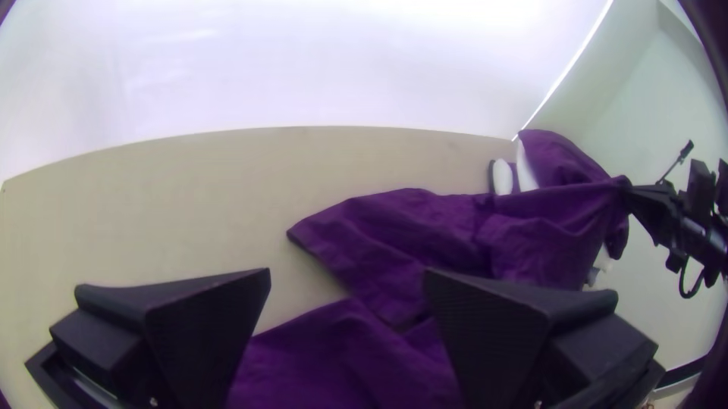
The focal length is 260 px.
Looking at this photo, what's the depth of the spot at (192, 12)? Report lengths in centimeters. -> 24.7
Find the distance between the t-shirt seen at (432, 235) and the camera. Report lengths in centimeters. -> 27.0
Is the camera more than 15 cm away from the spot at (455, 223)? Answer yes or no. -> Yes.
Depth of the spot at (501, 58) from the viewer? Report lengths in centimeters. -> 50.6
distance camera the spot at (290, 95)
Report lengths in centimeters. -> 44.4
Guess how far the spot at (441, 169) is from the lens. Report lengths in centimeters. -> 42.3
